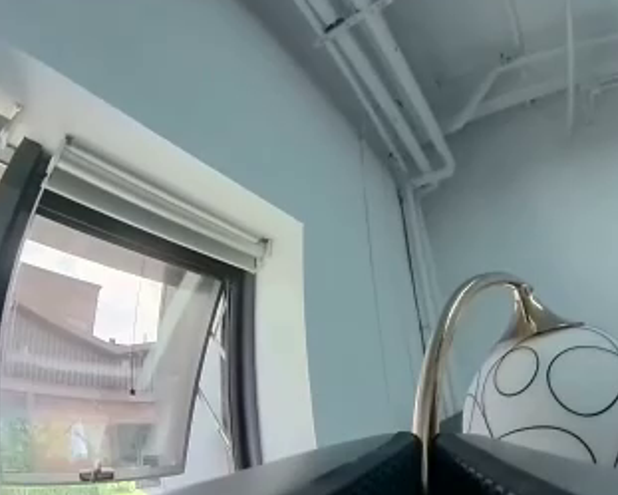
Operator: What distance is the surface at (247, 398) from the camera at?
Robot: 932 millimetres
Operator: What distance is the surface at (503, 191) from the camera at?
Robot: 1964 millimetres
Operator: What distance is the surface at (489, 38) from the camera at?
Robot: 1810 millimetres
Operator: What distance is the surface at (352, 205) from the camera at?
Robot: 1485 millimetres
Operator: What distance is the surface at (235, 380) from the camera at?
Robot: 970 millimetres
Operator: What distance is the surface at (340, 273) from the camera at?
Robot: 1178 millimetres
